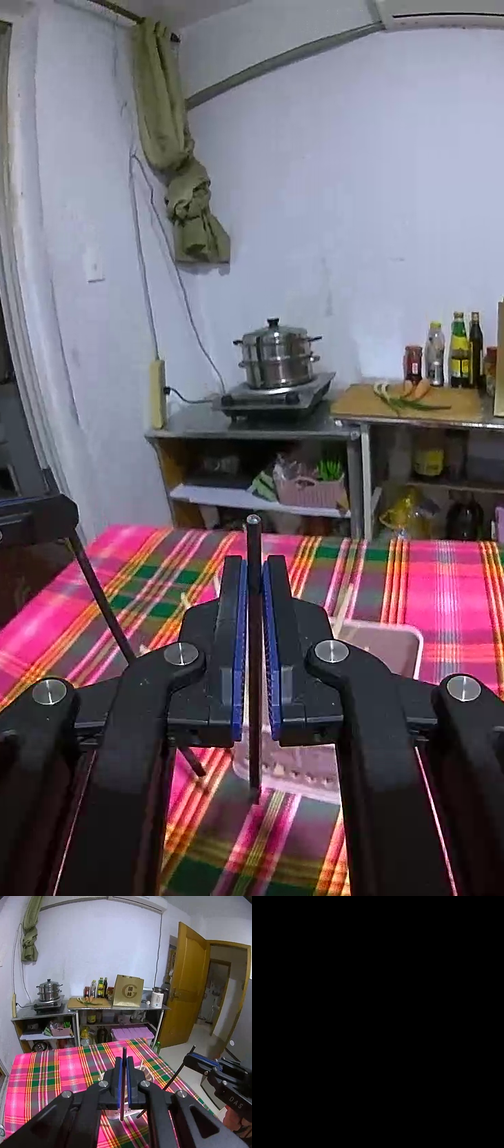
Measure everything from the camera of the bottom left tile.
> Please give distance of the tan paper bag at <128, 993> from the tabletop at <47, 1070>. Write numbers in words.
One hundred centimetres.
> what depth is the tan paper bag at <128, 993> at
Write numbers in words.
One hundred nineteen centimetres.
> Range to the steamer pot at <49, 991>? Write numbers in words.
One hundred one centimetres.
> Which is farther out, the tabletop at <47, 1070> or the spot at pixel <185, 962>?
The spot at pixel <185, 962>.
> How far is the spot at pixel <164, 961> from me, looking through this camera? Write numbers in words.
One hundred sixty-three centimetres.
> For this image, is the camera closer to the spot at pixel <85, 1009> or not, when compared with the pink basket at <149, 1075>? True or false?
False.
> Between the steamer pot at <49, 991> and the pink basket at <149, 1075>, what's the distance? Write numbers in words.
One hundred nineteen centimetres.
